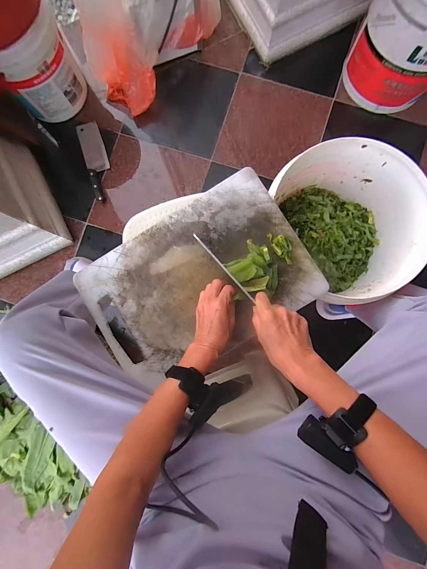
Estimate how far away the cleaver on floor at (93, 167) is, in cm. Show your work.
Endpoints: (81, 124), (104, 201)
Actual size ≈ 25.4 cm
Apparent size = sqrt((104 - 81)^2 + (201 - 124)^2) = 80 px
Focal length ≈ 270 px
Distance = focal length * actual size / apparent size = 270 * 25.4 / 80 = 85.7 cm
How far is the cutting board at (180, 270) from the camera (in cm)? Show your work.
Endpoints: (106, 341), (288, 223)
Actual size ≈ 39.9 cm
Apparent size = sqrt((288 - 106)^2 + (341 - 223)^2) = 217 px
Distance = focal length * actual size / apparent size = 270 * 39.9 / 217 = 49.6 cm
